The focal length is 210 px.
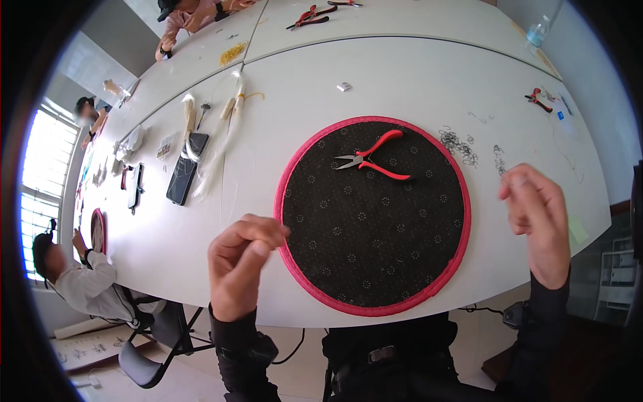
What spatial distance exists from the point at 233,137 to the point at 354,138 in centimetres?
23.9

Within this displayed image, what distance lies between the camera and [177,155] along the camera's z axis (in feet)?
1.26

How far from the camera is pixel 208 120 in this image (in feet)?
1.25

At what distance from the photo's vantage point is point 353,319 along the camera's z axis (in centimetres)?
26.3

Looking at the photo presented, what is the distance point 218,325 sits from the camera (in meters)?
0.19

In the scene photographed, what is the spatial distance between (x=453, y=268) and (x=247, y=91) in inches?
20.82

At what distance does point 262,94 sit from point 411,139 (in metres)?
0.32

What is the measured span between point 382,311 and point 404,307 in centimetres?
3.1

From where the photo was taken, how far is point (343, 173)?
0.983 ft

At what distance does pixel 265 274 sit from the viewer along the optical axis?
294mm

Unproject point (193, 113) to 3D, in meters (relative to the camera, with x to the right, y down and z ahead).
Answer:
(-0.365, -0.254, 0.389)

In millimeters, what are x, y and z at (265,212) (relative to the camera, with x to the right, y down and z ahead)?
(-114, 1, 323)

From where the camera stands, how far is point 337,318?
0.874 ft

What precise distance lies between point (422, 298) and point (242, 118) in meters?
0.46

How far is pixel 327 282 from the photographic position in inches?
10.86

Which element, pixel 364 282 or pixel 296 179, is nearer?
pixel 364 282

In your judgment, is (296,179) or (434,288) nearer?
(434,288)

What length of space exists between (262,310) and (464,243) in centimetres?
33.1

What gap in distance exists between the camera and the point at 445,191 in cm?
27.5

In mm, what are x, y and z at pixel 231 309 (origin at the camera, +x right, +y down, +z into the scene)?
(-105, 99, 170)
